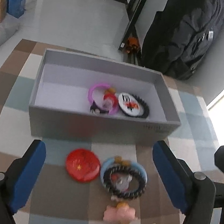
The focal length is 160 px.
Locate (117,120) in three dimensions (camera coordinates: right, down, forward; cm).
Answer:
(0.6, 0.9, 16.8)

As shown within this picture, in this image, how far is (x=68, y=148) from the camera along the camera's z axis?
192 mm

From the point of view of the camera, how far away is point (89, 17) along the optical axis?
137.6cm

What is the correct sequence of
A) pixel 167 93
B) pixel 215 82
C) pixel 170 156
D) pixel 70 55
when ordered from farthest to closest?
pixel 215 82 > pixel 167 93 > pixel 70 55 > pixel 170 156

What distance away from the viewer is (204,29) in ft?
1.25

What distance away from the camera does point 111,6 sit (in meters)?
1.77

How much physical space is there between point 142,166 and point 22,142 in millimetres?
157

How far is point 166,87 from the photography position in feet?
0.77

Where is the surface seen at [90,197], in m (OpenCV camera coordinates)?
(-0.022, 0.097, 0.166)

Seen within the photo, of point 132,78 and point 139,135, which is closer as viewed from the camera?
point 139,135

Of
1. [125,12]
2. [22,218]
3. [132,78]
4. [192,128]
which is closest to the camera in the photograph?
[22,218]

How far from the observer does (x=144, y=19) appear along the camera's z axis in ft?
3.73

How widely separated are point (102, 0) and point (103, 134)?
2254 mm

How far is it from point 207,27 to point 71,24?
3.660 feet

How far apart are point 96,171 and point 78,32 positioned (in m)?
1.19

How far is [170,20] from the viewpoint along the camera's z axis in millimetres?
459

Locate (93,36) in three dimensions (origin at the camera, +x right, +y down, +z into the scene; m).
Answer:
(-0.134, -0.576, 1.166)

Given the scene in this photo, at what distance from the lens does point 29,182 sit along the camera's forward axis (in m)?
0.08

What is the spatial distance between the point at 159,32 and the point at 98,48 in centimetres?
64.5

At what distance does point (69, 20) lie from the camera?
3.985 ft

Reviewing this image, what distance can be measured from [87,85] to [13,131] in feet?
0.42

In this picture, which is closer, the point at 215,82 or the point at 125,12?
the point at 215,82
